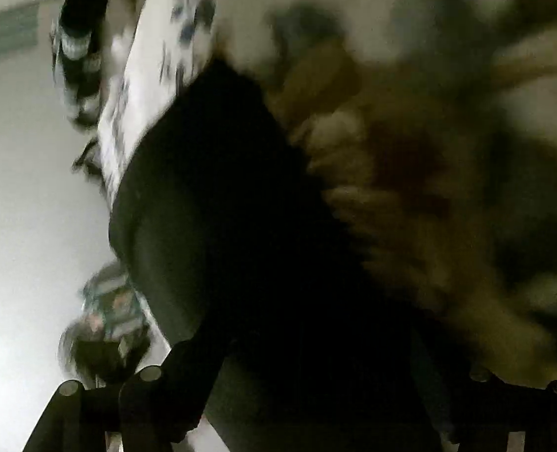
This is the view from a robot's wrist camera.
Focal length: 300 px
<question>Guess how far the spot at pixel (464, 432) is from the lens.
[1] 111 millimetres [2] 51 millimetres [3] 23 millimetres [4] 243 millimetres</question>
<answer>[2]</answer>
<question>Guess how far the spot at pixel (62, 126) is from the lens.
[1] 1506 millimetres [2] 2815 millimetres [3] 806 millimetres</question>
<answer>[1]</answer>
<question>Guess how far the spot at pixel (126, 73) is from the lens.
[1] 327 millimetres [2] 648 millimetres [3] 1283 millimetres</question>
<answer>[1]</answer>
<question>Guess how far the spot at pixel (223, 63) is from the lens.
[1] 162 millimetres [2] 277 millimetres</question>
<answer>[1]</answer>
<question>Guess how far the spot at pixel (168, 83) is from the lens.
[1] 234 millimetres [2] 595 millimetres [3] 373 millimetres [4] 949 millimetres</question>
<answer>[1]</answer>
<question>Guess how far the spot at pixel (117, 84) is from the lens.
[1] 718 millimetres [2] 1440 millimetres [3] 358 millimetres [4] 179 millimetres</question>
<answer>[3]</answer>
